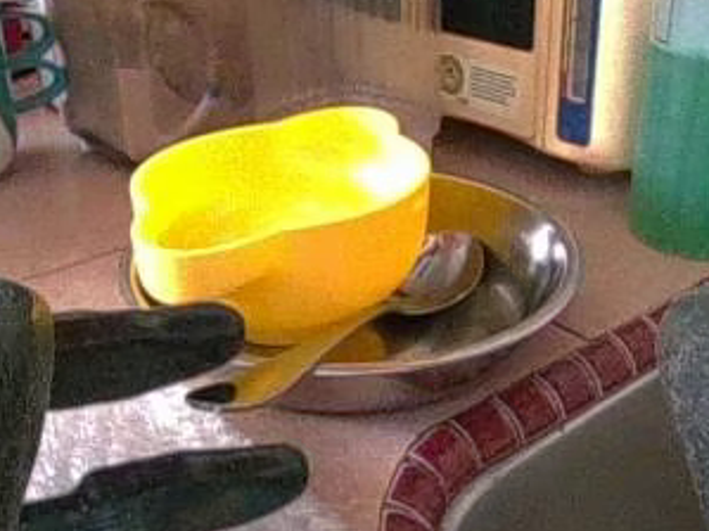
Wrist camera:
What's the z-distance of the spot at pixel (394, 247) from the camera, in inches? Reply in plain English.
In camera coordinates, the spot at pixel (394, 247) has a depth of 12.4 in.
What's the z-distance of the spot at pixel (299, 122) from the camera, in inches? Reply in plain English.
In camera coordinates, the spot at pixel (299, 122) has a depth of 15.0 in.
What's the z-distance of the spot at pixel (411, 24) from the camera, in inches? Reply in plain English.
In camera coordinates, the spot at pixel (411, 24) has a depth of 17.7 in.
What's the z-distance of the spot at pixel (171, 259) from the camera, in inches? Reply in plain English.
In camera coordinates, the spot at pixel (171, 259) has a depth of 10.8 in.
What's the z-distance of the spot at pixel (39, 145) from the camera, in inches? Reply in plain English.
In camera coordinates, the spot at pixel (39, 145) has a depth of 20.7 in.
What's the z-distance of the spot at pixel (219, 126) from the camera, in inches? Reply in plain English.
In camera coordinates, the spot at pixel (219, 126) has a depth of 18.8 in.
